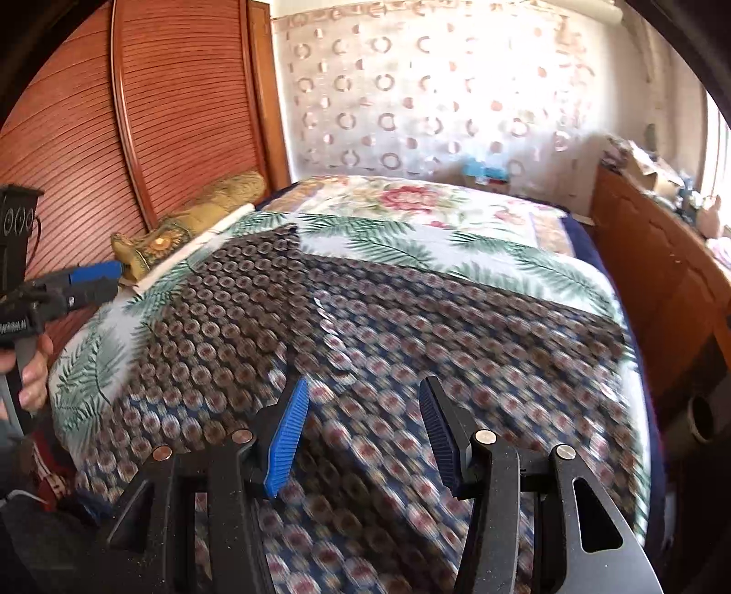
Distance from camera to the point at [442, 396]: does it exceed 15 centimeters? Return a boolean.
False
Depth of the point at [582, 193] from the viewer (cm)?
134.9 centimeters
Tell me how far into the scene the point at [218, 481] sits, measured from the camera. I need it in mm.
56 millimeters
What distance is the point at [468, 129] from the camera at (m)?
1.442 meters
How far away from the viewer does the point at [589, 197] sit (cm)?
134.0 centimeters
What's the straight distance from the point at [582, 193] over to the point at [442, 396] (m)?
2.046 meters
